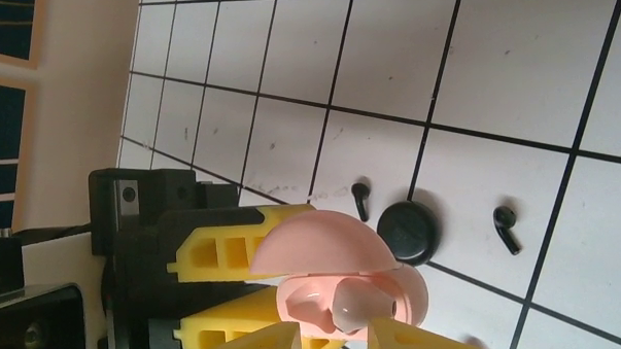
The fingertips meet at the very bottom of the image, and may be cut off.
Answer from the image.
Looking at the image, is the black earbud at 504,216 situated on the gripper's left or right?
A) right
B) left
A
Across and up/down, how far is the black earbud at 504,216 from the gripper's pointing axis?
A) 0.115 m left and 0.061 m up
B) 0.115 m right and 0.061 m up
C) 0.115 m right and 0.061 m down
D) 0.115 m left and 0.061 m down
C
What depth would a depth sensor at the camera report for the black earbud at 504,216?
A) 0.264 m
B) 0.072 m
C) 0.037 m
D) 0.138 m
A
